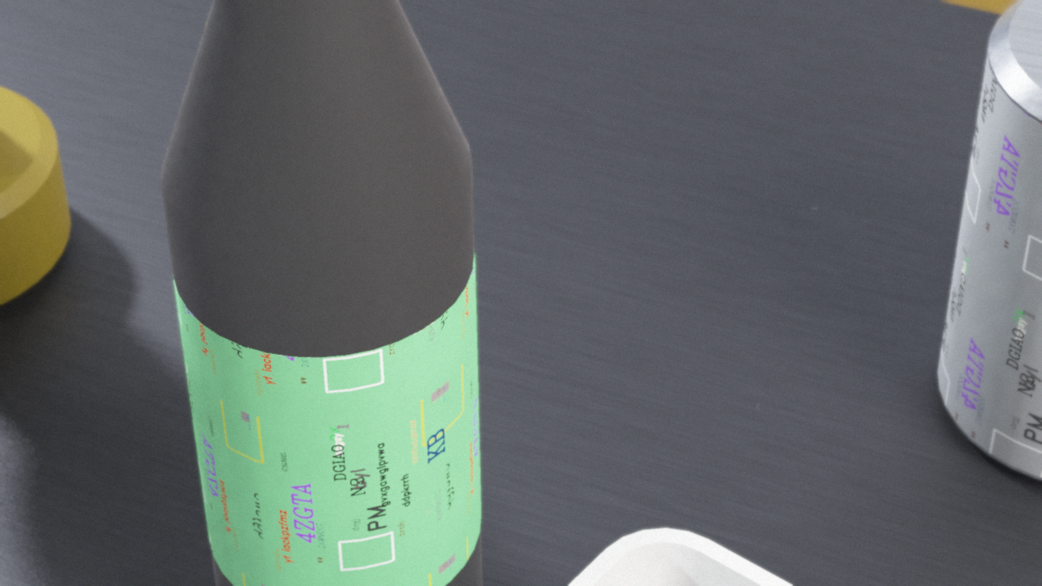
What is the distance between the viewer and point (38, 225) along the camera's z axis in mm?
608

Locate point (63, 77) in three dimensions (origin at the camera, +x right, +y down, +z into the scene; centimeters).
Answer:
(-14.2, -6.7, 69.7)

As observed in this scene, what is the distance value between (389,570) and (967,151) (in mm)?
274

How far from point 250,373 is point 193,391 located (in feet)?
0.089

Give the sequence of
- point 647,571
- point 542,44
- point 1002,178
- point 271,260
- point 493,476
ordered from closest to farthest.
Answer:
point 271,260
point 647,571
point 1002,178
point 493,476
point 542,44

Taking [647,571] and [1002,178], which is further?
[1002,178]

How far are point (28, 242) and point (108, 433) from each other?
6.4 cm

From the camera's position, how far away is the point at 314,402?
0.433 metres

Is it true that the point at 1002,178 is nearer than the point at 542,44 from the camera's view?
Yes

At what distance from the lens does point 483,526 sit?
55.0 centimetres

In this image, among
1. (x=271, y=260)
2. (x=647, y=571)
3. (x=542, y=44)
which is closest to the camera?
(x=271, y=260)

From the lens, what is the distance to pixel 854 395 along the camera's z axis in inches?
23.04

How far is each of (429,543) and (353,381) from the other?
0.177 feet

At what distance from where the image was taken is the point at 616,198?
25.55 inches

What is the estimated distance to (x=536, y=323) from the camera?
1.993 ft

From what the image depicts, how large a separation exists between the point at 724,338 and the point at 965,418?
7.1 cm

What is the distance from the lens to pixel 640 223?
0.640 meters

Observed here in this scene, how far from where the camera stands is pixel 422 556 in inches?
18.51

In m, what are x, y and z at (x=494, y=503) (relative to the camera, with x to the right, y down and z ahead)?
(-0.007, 0.052, 0.556)

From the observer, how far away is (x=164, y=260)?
2.063 feet

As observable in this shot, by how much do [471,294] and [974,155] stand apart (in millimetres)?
149

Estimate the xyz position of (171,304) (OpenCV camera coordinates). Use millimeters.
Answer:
(-96, 3, 614)
